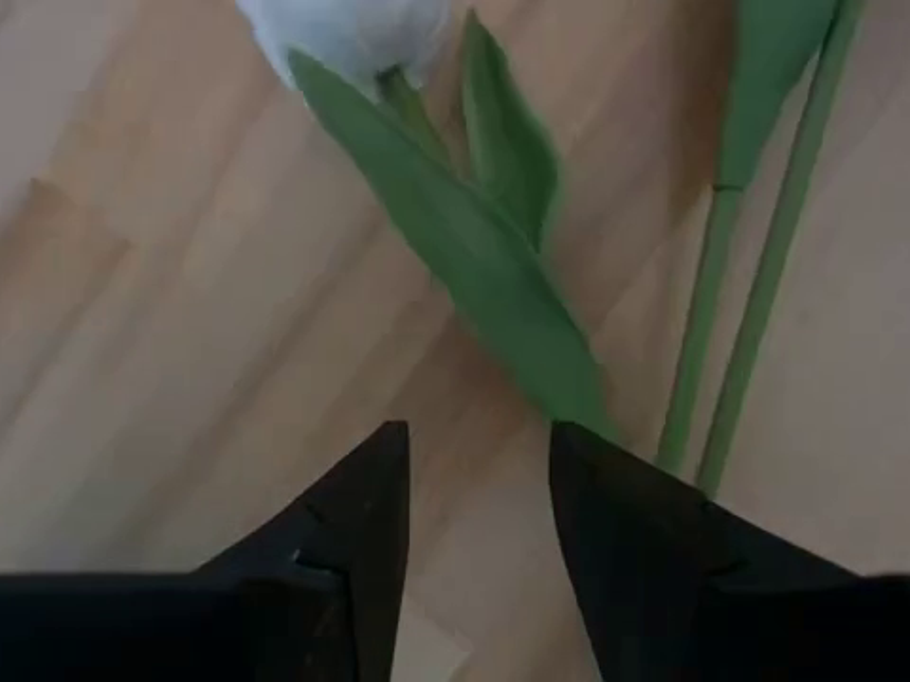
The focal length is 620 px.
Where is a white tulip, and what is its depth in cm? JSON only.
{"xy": [368, 36], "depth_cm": 12.3}
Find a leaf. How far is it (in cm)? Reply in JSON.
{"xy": [514, 160], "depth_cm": 12.3}
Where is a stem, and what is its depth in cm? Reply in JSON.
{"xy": [831, 65], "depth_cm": 11.8}
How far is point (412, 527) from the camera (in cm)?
13.3
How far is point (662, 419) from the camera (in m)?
0.128
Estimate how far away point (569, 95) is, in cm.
12.4
